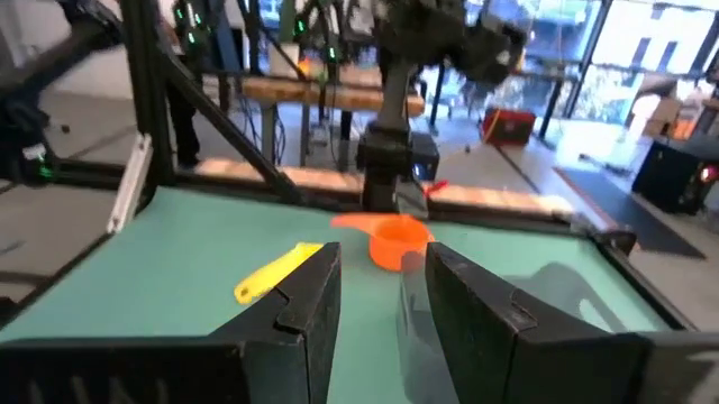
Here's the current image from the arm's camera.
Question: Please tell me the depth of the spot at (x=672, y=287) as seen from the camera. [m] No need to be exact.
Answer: 1.85

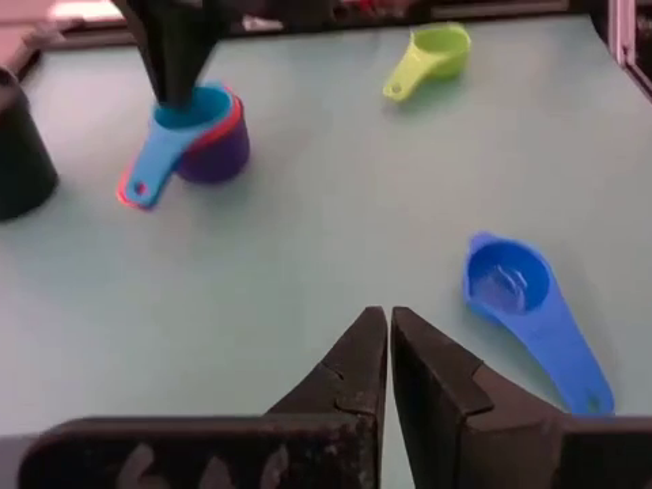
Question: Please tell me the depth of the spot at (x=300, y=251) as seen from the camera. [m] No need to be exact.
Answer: 0.36

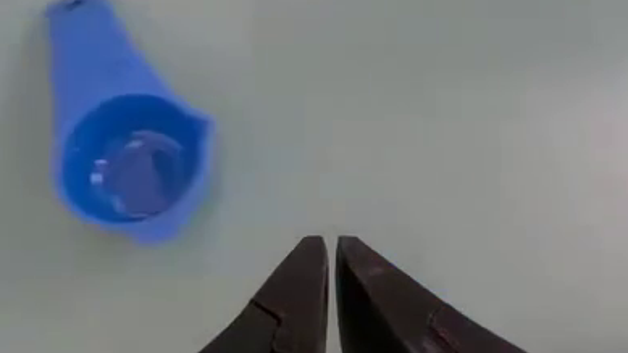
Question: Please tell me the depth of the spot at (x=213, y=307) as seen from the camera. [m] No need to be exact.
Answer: 0.22

